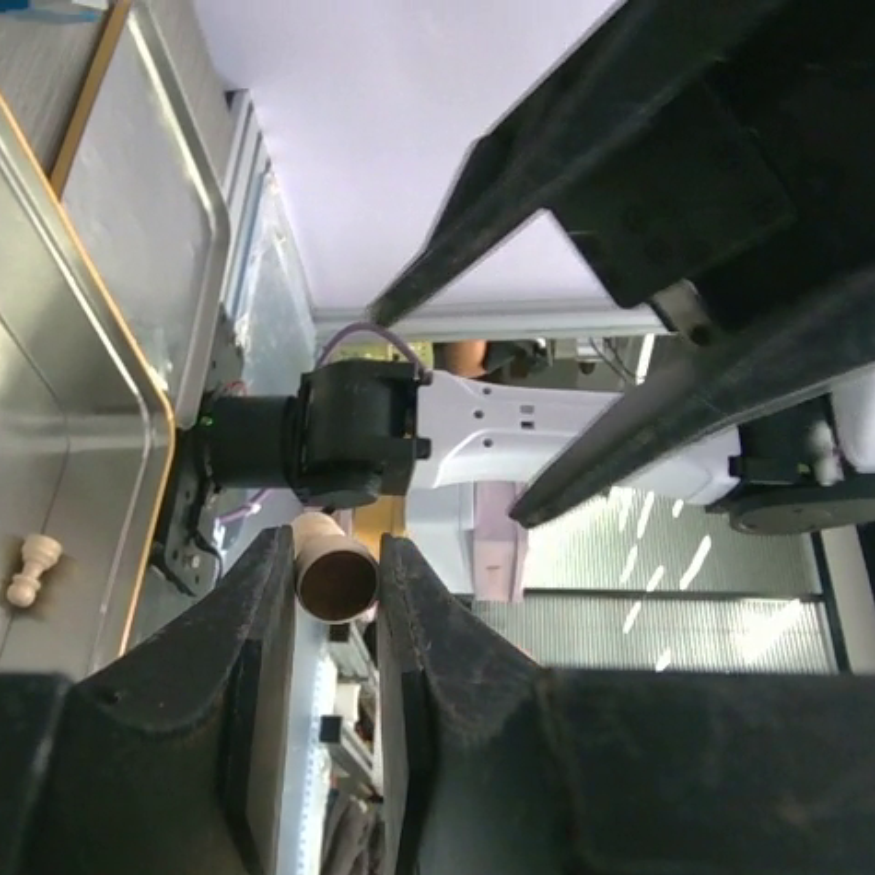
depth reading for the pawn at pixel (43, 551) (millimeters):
323
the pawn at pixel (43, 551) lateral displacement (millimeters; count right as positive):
-119
